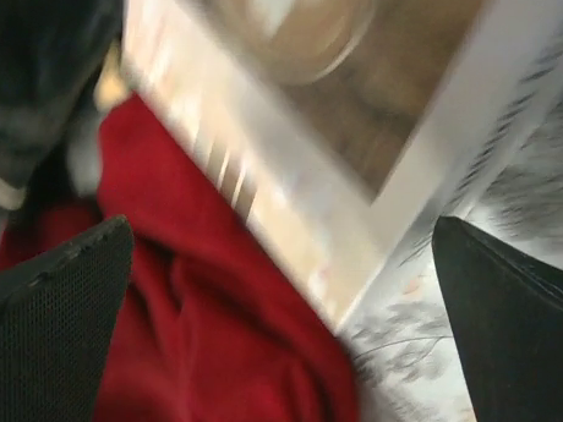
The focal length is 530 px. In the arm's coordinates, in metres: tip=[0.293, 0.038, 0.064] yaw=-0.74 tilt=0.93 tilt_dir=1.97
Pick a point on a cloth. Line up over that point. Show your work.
Cloth: pixel (230, 373)
Spot straight below the gripper: (336, 198)
Error right in the picture: about -0.059 m
Error up in the picture: about -0.131 m
Picture right, in the arm's axes = (cos(yaw), sin(yaw)) = (cos(-0.74), sin(-0.74)) = (0.738, -0.674)
Picture up, in the arm's axes = (-sin(yaw), cos(yaw)) = (0.674, 0.738)
Move = error right * picture right + error up * picture up = -0.059 * (0.738, -0.674) + (-0.131) * (0.674, 0.738) = (-0.132, -0.057) m
Target = tip + move = (0.293, 0.038) + (-0.132, -0.057) = (0.161, -0.019) m
Length of the move = sqrt((-0.132)^2 + (-0.057)^2) = 0.144 m
Lined up before moving (within 0.02 m)? 0.144 >= 0.02, so no
